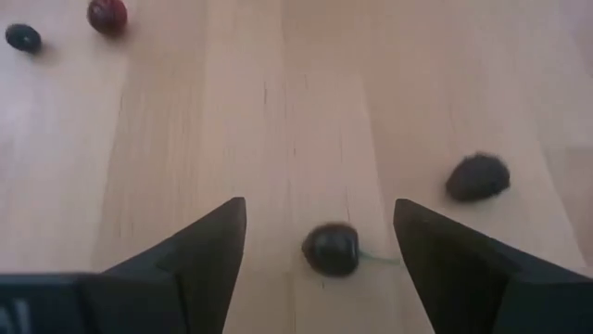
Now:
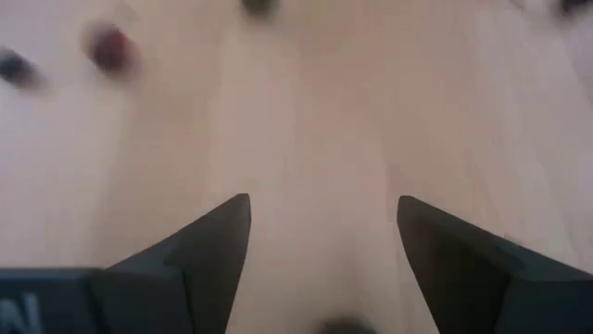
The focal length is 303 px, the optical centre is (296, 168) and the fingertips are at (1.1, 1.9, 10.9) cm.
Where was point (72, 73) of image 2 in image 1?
[75, 39]
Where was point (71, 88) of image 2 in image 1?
[74, 54]
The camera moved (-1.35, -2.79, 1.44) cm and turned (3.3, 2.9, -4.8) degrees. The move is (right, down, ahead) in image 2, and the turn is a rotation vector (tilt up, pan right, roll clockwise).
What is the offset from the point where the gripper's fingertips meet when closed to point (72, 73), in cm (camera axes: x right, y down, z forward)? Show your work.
Match in image 1: (75, 39)
Lens distortion: small
Corrected for the turn = (75, 39) rotated by (-3.3, -2.9, 4.8) degrees = (68, 36)
Disparity in y = 36 - 73 = -37 px
Pixels from centre = 36 - 168 = -132 px
Depth = (focal length * move down - pixels from centre * move ahead) / disparity = (303 * (-2.79) - (-132) * 1.44) / (-37) = (-845.37 - (-190.08)) / (-37) = -655.29 / (-37) = 17.7 cm
Right of the camera ≈ -13.3 cm
Down from the camera ≈ -5.6 cm
Offset = (right, down, depth) - fingertips = (-13.3, -5.6, 17.7) - (1.1, 1.9, 10.9) = (-14.4, -7.5, 6.8) cm
Between the fingers? no
